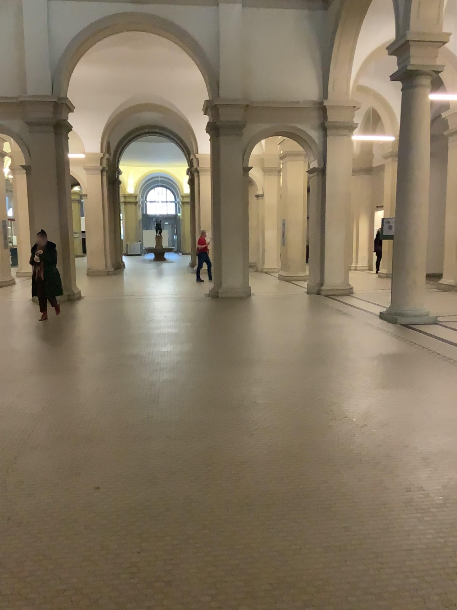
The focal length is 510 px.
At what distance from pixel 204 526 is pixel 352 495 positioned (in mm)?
919

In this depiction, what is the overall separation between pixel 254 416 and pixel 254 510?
144 centimetres

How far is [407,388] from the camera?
4.93m

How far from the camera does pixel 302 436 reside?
153 inches

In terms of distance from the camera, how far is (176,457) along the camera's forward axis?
352 centimetres

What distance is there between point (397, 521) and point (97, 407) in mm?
2743

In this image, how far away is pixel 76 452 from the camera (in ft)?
11.8

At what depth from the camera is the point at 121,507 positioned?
9.47 feet

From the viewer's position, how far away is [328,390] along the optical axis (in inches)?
193

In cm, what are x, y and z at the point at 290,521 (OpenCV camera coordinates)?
(34, 121, 274)

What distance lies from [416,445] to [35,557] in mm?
2633

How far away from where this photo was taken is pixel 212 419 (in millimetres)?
4238

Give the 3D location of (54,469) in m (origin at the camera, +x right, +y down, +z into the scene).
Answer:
(-1.15, 1.14, 3.36)

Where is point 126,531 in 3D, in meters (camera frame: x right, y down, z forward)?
(-0.53, 1.23, 2.66)

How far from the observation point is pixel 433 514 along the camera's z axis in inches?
111

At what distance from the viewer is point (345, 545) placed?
2533 millimetres
